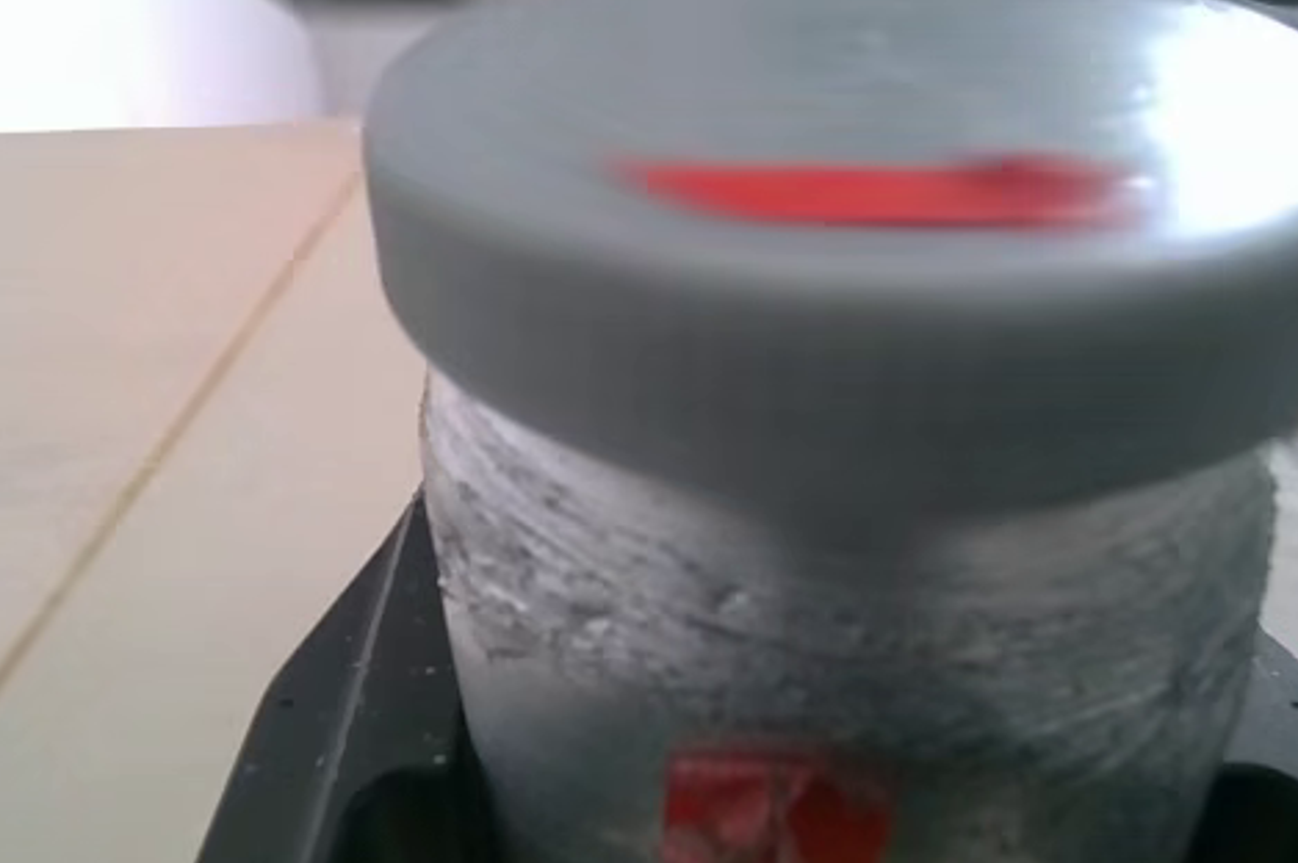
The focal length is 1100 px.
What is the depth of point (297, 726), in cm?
6.2
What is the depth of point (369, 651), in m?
0.067
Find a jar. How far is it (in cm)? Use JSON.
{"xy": [856, 645], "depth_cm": 5.4}
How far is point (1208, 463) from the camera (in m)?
0.055
